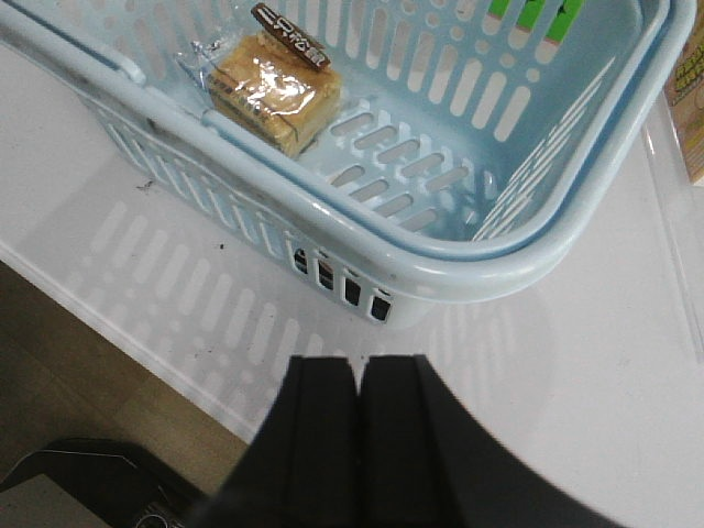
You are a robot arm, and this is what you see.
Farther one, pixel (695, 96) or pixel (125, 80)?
Pixel (695, 96)
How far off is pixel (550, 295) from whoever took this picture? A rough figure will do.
About 39 cm
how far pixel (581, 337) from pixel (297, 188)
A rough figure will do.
About 27 cm
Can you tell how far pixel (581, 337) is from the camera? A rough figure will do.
About 38 cm
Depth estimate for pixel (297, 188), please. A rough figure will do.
About 20 cm
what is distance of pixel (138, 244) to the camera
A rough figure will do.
About 38 cm
